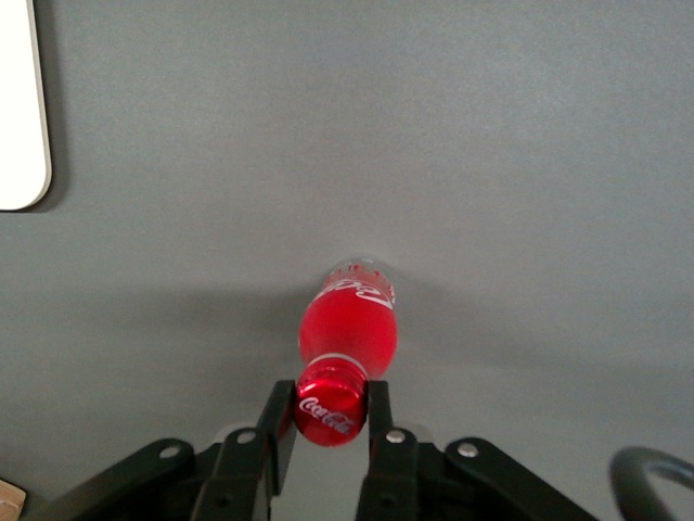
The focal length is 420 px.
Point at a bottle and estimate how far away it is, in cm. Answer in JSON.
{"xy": [348, 330], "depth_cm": 18.5}
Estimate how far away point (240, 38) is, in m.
0.299
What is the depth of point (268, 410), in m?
0.129
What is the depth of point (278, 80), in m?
0.302
